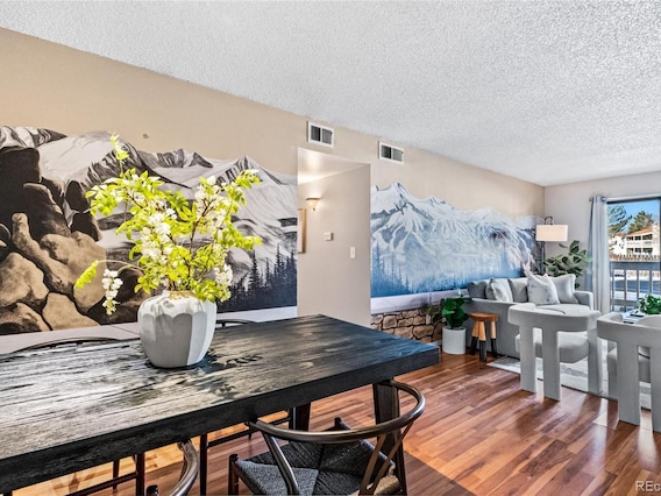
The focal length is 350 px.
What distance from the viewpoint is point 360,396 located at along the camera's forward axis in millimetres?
3053

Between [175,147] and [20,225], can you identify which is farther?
[175,147]

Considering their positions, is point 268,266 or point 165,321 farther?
point 268,266

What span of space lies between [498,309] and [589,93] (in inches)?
95.5

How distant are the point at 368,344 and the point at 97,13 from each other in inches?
91.4

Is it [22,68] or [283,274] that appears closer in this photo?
[22,68]

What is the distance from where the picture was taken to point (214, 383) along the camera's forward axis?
3.88 feet

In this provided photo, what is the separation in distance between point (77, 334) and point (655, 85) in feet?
14.7

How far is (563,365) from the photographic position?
382 centimetres

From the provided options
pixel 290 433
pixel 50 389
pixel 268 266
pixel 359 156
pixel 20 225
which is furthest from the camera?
pixel 359 156

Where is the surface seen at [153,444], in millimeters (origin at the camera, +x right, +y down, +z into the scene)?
(-464, 514, 926)

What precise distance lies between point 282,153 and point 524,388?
3.07 metres

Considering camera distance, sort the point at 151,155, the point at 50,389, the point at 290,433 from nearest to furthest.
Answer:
the point at 290,433 < the point at 50,389 < the point at 151,155

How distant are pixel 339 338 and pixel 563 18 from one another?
2.12 meters

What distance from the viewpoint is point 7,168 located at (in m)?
2.12

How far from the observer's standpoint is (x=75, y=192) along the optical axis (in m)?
2.32

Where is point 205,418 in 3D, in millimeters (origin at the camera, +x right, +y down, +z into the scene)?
(-352, 481, 992)

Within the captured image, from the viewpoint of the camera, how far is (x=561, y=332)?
3.11 metres

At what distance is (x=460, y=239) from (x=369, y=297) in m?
1.78

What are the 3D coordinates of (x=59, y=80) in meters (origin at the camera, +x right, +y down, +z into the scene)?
(-1.73, -1.07, 2.27)

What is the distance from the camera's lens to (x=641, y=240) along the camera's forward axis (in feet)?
17.9

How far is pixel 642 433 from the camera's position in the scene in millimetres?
2343

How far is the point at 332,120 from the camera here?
11.3ft
